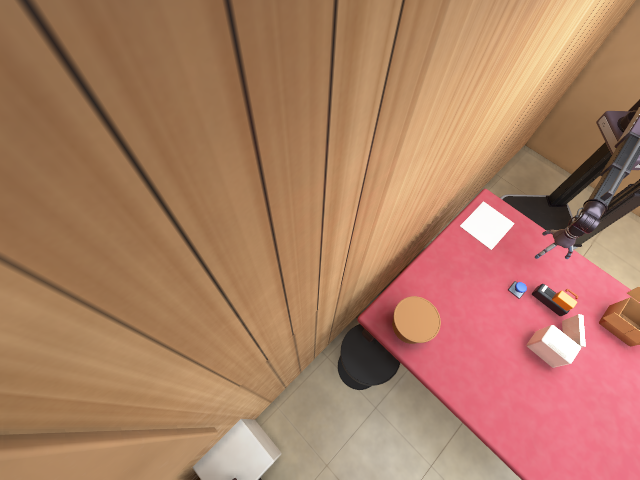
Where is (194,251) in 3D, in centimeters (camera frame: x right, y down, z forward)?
(-17.4, 1.6, 48.9)

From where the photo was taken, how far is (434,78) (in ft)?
2.30

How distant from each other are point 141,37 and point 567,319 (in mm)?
1947

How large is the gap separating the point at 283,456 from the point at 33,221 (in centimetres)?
231.1

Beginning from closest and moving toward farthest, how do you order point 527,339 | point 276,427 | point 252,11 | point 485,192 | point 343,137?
1. point 252,11
2. point 343,137
3. point 527,339
4. point 485,192
5. point 276,427

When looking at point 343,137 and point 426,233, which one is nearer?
point 343,137

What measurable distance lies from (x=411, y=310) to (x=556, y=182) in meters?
2.53

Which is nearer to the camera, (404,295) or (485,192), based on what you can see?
(404,295)

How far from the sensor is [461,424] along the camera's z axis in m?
2.27

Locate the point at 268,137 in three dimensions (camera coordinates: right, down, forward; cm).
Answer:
(-6.4, -12.8, 44.1)

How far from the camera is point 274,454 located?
187.3 centimetres

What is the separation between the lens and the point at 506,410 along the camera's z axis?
4.910 feet

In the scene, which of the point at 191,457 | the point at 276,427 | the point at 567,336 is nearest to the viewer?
the point at 191,457

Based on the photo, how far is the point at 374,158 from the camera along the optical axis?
2.470 feet

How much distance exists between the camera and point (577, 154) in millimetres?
3087

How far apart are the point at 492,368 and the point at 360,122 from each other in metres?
1.43

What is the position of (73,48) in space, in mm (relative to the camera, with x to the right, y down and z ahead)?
(-161, -125, 231)

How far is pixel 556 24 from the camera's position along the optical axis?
3.736 ft

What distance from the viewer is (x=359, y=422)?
2264 mm

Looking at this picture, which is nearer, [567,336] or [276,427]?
[567,336]

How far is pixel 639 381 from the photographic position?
5.130ft

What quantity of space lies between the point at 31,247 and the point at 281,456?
7.503 ft

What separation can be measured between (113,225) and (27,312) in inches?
4.66
